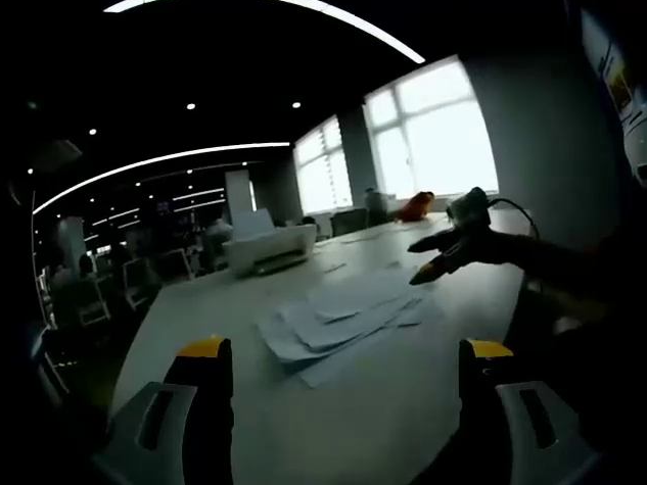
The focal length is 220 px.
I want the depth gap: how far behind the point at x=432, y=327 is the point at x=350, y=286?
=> 26 cm
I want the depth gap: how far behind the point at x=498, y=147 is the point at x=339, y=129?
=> 192 cm
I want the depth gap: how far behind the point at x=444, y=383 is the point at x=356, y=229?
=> 200 cm
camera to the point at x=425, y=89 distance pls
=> 198 cm
